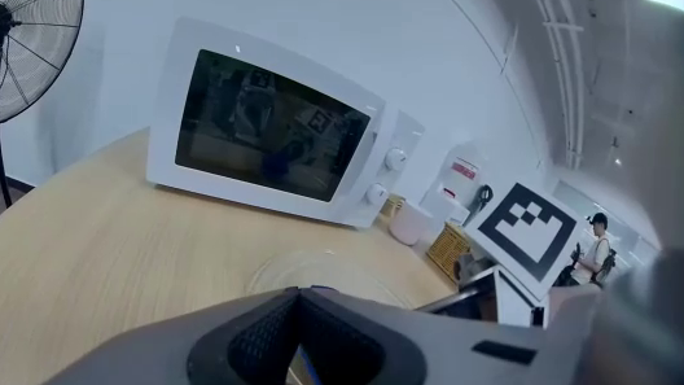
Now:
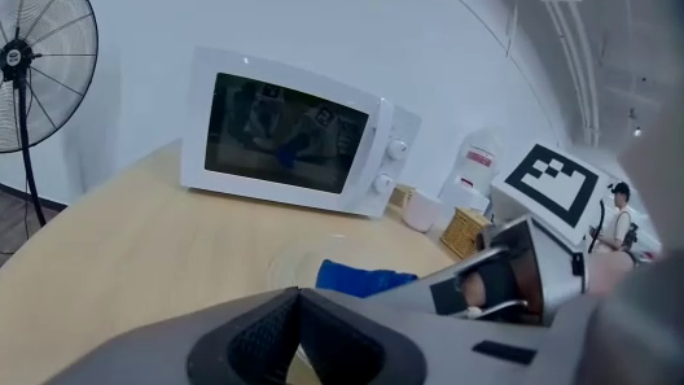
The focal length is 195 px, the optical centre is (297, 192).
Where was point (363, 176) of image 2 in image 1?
[356, 185]
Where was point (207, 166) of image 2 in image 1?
[179, 160]
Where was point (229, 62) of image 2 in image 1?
[216, 39]
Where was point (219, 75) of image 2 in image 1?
[202, 52]
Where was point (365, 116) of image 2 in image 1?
[366, 118]
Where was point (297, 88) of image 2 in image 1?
[293, 78]
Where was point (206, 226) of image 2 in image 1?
[173, 233]
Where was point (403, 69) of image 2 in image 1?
[399, 74]
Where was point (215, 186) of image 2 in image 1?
[187, 184]
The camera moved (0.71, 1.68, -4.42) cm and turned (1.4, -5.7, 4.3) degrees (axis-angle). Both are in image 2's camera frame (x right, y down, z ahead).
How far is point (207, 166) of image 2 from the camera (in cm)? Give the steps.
Match in image 1: (179, 160)
Lens distortion: too large to triangulate
Depth ≈ 32.7 cm
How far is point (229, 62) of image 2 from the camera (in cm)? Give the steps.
Match in image 1: (216, 39)
Lens distortion: too large to triangulate
Depth ≈ 26.0 cm
